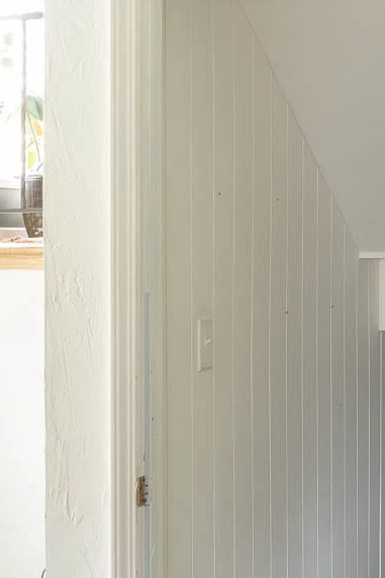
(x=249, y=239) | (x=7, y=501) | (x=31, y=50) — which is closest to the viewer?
(x=249, y=239)

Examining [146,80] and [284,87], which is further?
[284,87]

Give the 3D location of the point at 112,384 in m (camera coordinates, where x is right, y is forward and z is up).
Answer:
(-0.16, 2.24, -0.19)

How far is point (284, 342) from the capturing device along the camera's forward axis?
3.07 m

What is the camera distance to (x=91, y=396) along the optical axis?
7.49 ft

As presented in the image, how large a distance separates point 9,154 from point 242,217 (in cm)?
267

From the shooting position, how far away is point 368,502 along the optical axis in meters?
3.67

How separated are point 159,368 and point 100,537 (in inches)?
14.2

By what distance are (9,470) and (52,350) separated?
6.95ft

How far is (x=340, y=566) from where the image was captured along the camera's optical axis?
344 centimetres

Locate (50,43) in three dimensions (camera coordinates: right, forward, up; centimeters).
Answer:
(-28, 230, 49)

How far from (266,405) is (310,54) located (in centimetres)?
91

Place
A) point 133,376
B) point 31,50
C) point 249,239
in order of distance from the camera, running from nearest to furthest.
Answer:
point 133,376 < point 249,239 < point 31,50

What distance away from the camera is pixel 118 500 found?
87.9 inches

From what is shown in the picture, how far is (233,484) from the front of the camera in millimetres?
2734

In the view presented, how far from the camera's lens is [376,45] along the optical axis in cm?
287

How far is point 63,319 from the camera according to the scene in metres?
2.31

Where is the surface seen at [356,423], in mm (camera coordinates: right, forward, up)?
(521, 3595, -428)

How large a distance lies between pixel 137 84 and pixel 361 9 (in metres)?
0.80

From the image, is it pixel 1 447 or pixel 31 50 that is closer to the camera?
pixel 1 447

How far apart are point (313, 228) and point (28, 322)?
1445mm

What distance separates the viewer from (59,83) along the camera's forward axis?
230 centimetres

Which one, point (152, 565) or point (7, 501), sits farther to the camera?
point (7, 501)
